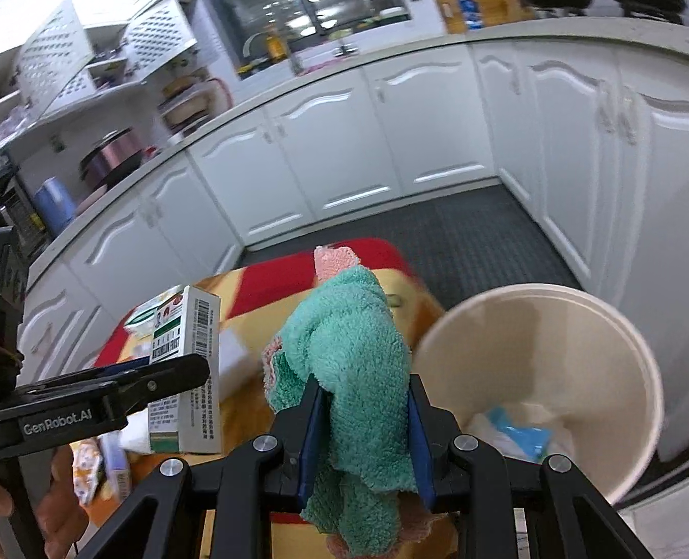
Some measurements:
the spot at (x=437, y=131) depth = 121.9 centimeters
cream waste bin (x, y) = (x=625, y=350)
